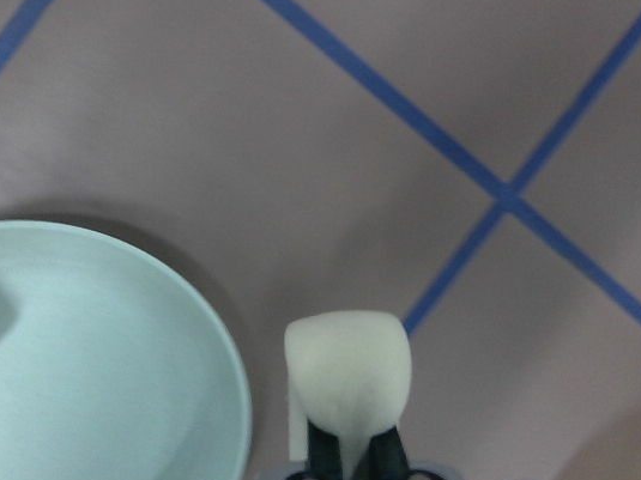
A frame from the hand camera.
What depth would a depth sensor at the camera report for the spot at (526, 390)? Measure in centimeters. 32.2 cm
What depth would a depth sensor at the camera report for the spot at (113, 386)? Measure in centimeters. 27.5 cm
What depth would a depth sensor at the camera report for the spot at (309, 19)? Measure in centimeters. 26.8 cm
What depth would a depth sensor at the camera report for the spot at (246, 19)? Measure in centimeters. 26.3 cm
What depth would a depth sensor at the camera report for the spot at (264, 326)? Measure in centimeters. 28.8 cm
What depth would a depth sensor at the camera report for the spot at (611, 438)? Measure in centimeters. 33.8 cm
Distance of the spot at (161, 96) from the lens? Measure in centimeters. 26.1 cm
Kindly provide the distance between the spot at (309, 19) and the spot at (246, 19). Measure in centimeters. 3.1 cm
